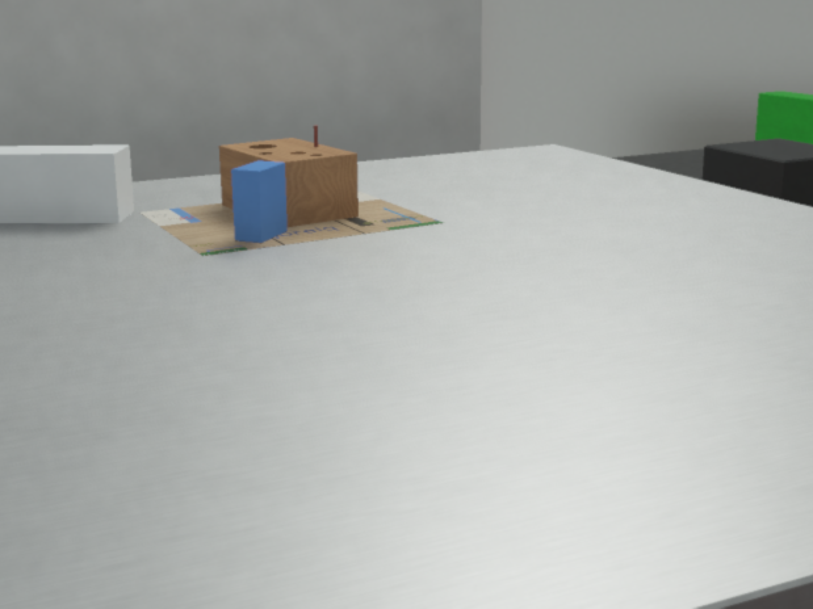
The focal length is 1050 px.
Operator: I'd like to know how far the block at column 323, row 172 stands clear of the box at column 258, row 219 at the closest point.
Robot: 1.0cm.
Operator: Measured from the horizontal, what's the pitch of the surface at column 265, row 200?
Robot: 90 deg.
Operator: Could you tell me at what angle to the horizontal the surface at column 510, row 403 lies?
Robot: 0 deg.
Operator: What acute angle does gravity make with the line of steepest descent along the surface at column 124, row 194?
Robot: 0 deg.
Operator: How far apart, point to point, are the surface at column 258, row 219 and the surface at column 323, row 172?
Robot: 11.2cm.
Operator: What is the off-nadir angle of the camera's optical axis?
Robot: 72 deg.
